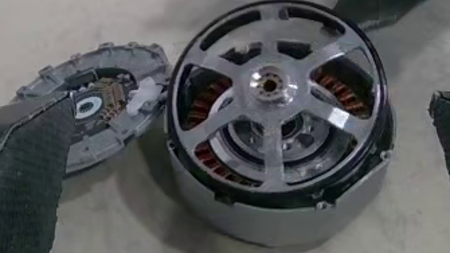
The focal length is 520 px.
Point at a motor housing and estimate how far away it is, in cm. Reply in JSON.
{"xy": [278, 214], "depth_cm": 15.6}
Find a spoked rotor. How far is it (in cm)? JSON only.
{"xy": [278, 88], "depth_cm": 18.3}
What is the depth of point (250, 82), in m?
0.186
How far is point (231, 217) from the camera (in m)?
0.163
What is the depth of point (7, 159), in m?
0.072
